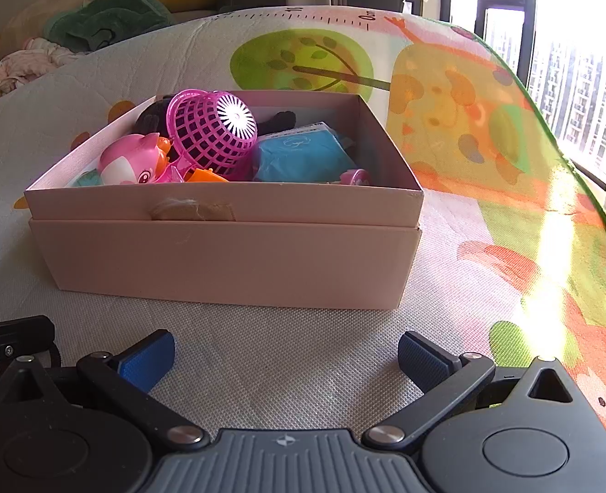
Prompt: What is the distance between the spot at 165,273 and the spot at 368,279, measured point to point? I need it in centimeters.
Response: 9.8cm

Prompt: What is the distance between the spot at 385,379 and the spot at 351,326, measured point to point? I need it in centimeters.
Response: 3.3cm

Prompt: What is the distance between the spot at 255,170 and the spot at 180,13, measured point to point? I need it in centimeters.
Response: 90.5cm

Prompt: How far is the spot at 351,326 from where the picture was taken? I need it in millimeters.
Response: 163mm

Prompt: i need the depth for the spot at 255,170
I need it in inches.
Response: 8.3in

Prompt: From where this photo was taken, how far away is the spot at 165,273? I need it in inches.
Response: 6.2in

